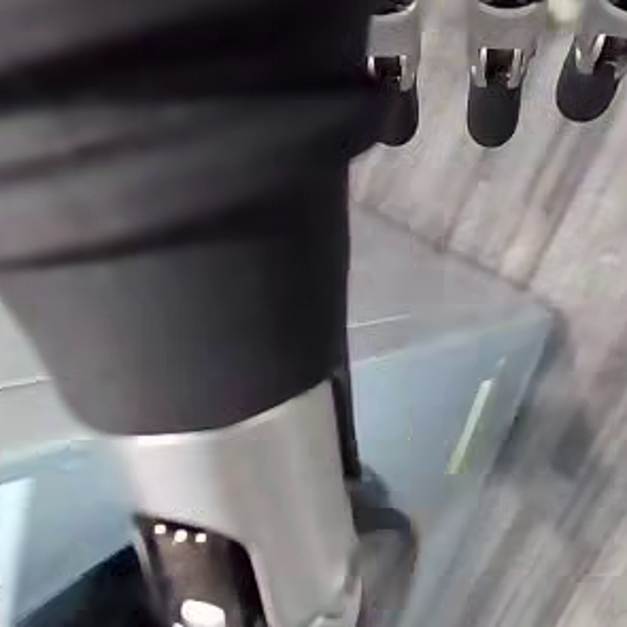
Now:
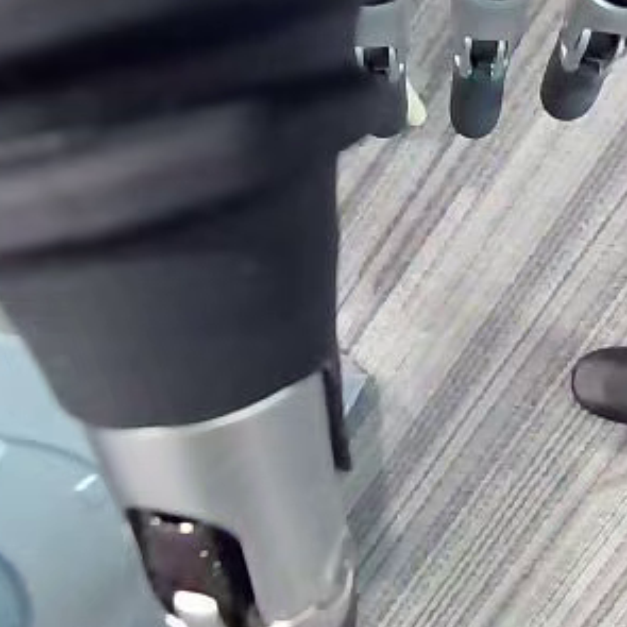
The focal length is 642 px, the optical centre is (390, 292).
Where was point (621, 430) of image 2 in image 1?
out of view
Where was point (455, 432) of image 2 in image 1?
out of view
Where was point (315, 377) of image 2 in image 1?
on the gripper
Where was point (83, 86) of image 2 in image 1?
on the gripper
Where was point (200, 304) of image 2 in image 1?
on the gripper
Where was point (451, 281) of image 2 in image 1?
out of view
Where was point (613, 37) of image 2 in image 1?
on the gripper
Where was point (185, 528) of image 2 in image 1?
on the gripper
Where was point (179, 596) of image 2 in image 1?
on the gripper
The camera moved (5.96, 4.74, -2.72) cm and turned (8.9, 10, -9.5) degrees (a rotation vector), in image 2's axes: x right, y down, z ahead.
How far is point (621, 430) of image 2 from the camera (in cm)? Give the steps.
In image 1: out of view, so can't triangulate
Estimated depth ≈ 58.3 cm
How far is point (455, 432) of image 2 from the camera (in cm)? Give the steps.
In image 1: out of view, so can't triangulate
Estimated depth ≈ 63.2 cm
